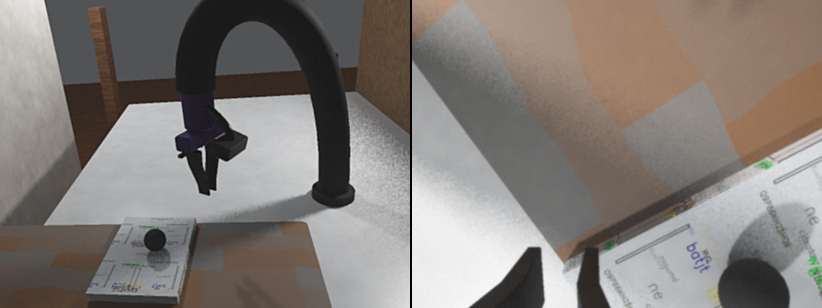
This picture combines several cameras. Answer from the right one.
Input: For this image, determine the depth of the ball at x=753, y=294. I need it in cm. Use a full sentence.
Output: From the viewpoint of this photo, the ball at x=753, y=294 is 17.0 cm away.
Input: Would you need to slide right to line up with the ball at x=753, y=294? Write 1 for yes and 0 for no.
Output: 1
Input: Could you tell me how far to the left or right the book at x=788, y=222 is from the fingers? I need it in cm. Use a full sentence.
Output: Compared with the fingertips, the book at x=788, y=222 sits off to the side by 12.3 cm right.
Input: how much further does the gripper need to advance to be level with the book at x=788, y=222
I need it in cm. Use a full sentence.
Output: The along-axis distance from the fingertips to the book at x=788, y=222 works out to 8.2 cm.
